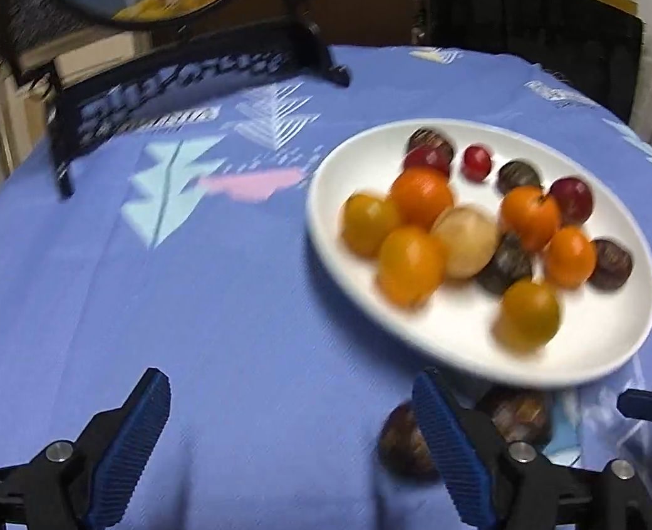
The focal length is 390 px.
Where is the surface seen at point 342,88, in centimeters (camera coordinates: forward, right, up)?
(47.6, 2.5, 23.4)

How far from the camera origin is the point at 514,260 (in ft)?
0.676

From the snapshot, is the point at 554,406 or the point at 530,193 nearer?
the point at 554,406

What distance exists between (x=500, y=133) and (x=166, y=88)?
1.234 feet

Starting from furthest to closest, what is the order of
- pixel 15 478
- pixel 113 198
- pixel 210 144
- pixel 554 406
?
pixel 210 144, pixel 113 198, pixel 554 406, pixel 15 478

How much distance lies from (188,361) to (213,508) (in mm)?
83

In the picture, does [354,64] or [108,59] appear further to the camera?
[108,59]

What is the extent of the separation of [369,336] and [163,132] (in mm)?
339

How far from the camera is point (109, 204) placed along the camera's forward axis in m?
0.305

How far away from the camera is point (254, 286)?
236 millimetres

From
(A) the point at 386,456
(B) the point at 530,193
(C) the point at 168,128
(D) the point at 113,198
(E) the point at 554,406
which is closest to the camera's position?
(A) the point at 386,456

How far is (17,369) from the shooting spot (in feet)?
0.597

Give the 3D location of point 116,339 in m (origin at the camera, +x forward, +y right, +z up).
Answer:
(0.205, -0.126, -0.045)

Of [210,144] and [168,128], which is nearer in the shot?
[210,144]

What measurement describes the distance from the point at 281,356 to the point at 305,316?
3.0cm

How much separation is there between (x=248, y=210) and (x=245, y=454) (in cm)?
18.0

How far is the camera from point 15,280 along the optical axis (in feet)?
0.774

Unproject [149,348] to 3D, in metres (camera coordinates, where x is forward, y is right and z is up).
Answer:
(0.202, -0.101, -0.048)

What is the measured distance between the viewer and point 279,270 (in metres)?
0.244

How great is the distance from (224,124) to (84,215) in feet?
0.607

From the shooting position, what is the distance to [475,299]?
0.712ft

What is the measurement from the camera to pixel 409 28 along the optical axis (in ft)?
3.454

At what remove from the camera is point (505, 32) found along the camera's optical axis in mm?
1729
